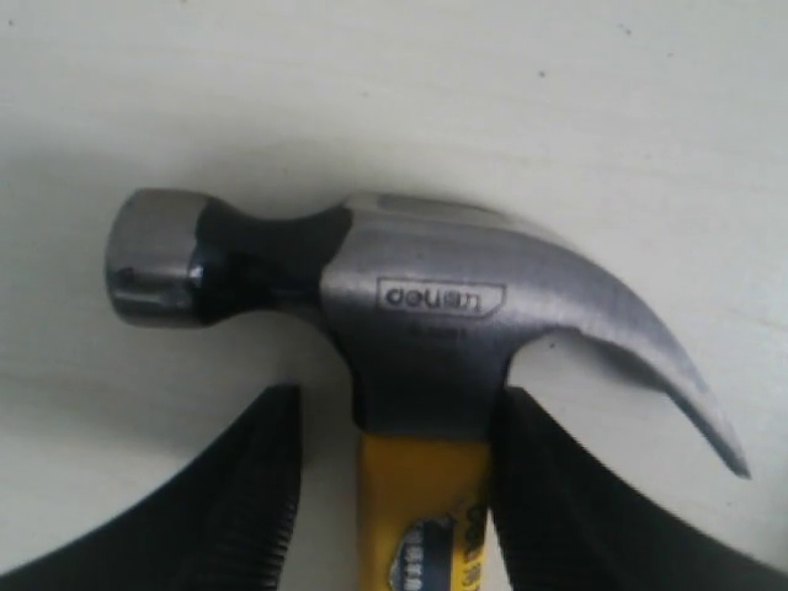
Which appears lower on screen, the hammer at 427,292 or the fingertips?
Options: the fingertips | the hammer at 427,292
the fingertips

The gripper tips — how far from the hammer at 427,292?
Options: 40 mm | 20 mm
40 mm

